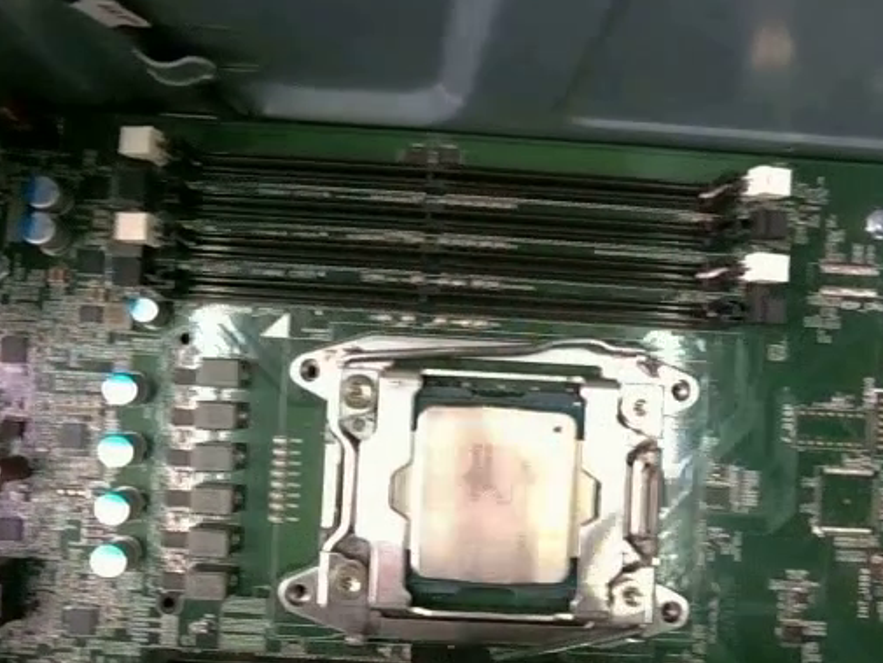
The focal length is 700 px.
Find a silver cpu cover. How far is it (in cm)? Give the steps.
Position in the image: (521, 494)
Opposite edges: (326, 482), (659, 498)
Size in the image = √((659 - 326)² + (498 - 482)²) = 333 px
True size ≈ 8.2 cm
Distance from the camera = focal length · true size / size in the image = 700 · 8.2 / 333 = 17.2 cm
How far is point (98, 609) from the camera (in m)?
0.172
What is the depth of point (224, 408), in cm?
16.7
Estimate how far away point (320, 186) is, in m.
0.175
